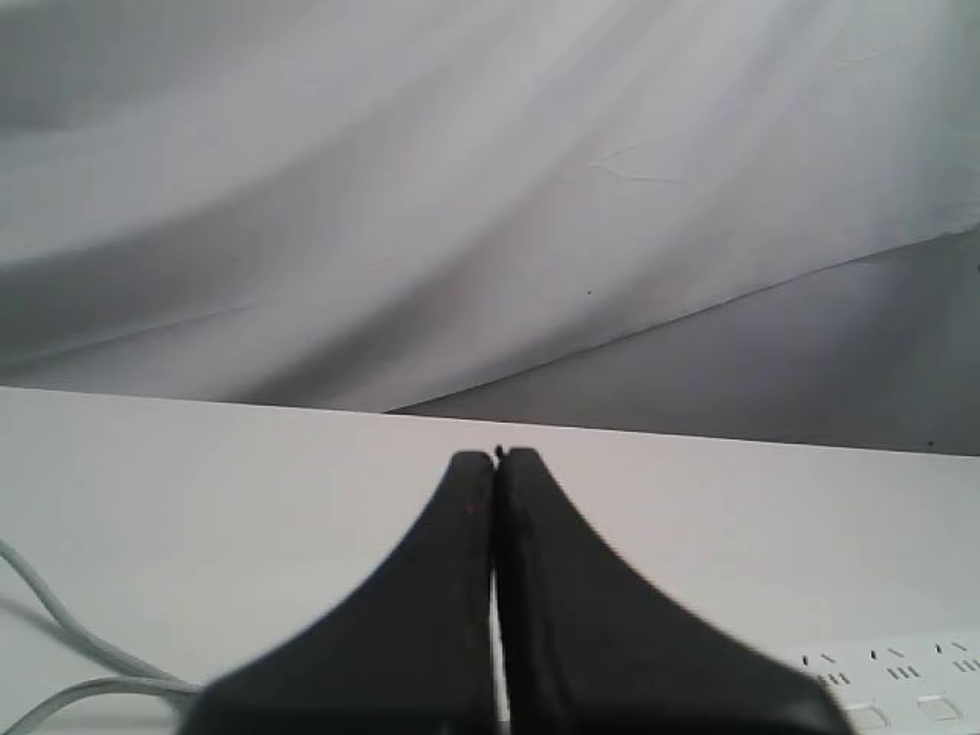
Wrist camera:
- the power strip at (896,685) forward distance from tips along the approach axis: 0.200 m.
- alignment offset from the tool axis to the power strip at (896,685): 0.207 m right, 0.232 m down.
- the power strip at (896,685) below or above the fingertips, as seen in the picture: Below.
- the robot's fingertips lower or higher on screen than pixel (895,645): Higher.
